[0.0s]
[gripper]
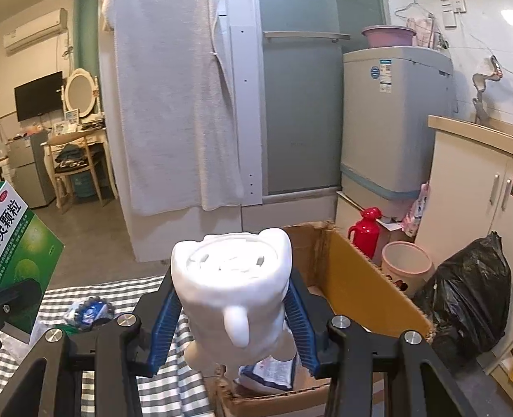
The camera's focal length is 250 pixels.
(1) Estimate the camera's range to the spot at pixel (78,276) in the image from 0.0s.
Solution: 46.1 inches
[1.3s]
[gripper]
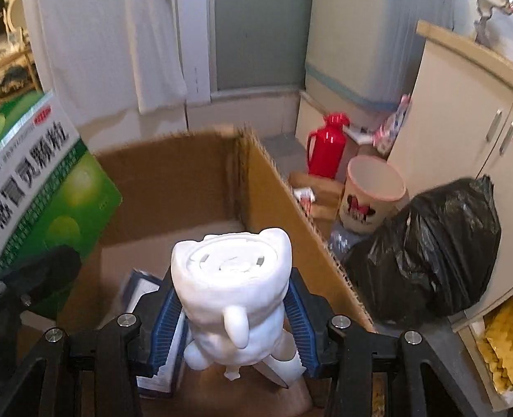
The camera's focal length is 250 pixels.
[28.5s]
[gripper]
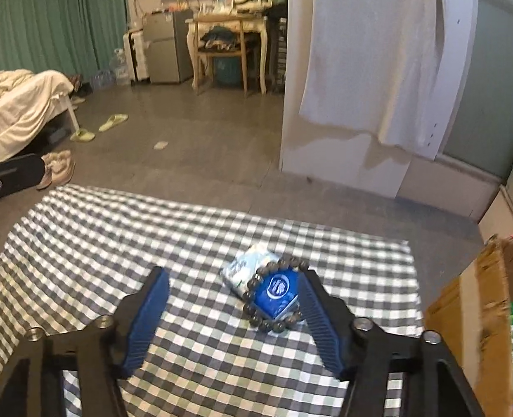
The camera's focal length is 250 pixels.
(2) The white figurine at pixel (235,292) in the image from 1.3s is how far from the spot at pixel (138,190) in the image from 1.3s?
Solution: 9.0 inches
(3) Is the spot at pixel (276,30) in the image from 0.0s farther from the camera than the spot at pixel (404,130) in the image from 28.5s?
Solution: yes
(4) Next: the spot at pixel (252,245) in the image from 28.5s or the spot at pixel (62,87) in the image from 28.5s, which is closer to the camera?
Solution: the spot at pixel (252,245) in the image from 28.5s
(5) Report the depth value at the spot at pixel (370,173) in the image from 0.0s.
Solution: 44.9 inches
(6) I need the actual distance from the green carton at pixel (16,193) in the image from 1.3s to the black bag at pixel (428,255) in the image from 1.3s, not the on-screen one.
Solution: 31.0 inches
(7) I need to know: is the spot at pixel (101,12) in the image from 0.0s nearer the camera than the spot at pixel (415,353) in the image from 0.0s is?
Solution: no
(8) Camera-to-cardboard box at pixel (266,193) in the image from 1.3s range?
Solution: 9.5 inches
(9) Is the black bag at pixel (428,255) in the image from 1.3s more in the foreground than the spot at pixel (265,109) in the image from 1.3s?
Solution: yes
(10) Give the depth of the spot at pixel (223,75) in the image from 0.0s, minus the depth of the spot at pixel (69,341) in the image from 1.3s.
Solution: 37.3 inches
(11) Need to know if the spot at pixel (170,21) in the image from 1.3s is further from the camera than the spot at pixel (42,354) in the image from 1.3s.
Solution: yes
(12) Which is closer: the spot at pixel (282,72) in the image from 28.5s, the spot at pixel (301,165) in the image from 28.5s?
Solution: the spot at pixel (301,165) in the image from 28.5s
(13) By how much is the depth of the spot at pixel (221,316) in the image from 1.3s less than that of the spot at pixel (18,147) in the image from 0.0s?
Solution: 65.4 inches
